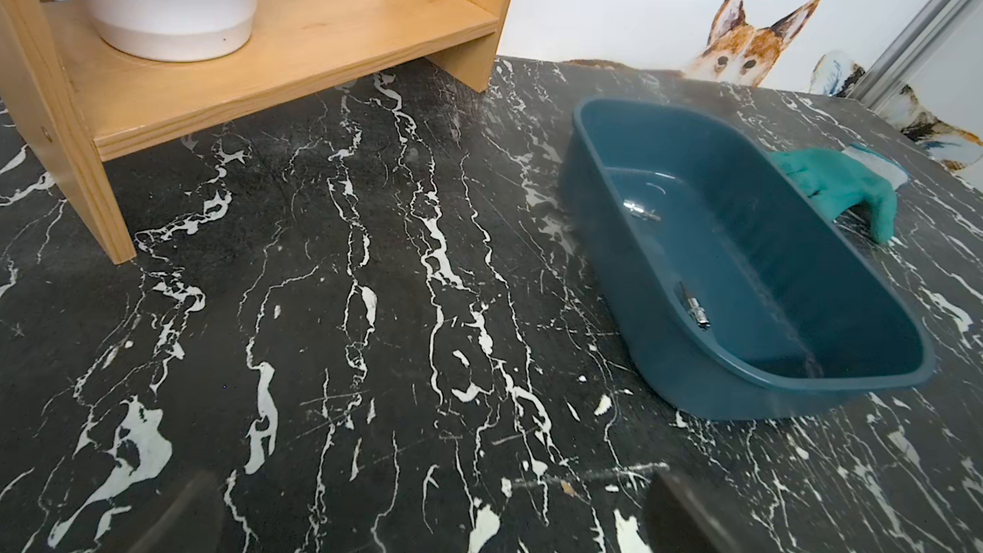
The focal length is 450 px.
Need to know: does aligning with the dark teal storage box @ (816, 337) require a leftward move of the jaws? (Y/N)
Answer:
N
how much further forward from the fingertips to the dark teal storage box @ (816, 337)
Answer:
Around 7.2 in to go.
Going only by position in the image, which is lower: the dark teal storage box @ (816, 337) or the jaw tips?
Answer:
The jaw tips are lower in the image.
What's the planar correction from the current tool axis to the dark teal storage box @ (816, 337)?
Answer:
You'd move 10.2 in to the right and 4.2 in down.
